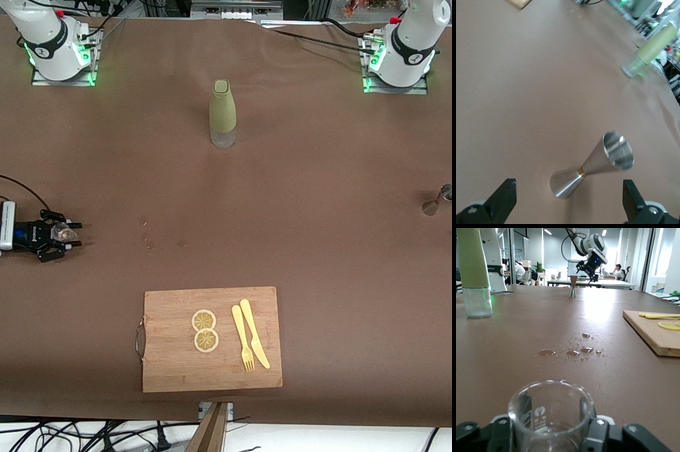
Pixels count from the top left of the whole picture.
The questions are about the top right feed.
What is the projected distance from the fingertips to the jigger at (592, 164) along the approach direction? Use cm. A rough figure will do.
=> 4 cm
To center the gripper on the jigger at (592, 164), go left or right?
=> Right
